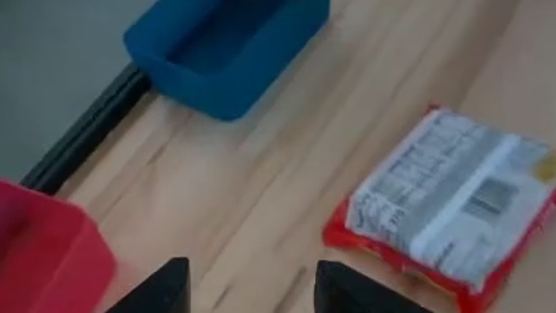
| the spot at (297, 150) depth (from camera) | 40.2 centimeters |
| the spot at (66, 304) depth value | 31.3 centimeters |
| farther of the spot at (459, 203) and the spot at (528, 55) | The spot at (528, 55) |
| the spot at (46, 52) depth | 198.8 centimeters |
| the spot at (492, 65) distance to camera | 42.4 centimeters |
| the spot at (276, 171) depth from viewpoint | 39.4 centimeters |
